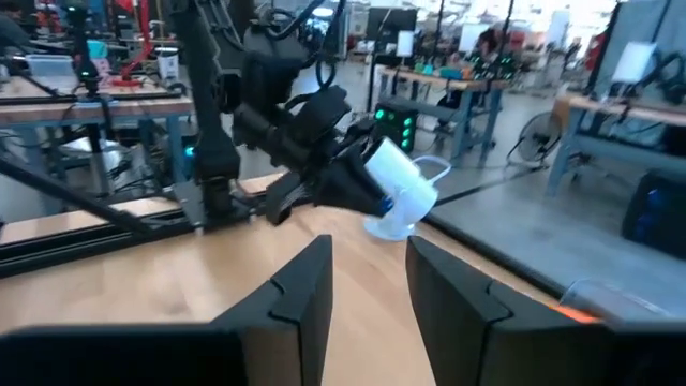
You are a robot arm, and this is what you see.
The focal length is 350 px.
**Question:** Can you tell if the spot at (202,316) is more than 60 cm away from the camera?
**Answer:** No

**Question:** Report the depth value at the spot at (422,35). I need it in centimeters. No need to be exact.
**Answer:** 387 cm

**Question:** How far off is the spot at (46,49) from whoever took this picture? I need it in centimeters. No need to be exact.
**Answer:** 166 cm

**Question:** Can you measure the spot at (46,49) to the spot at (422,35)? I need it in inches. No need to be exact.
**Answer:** 133 in

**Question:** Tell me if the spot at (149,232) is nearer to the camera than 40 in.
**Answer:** Yes

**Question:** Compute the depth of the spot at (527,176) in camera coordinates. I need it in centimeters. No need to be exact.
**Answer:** 351 cm

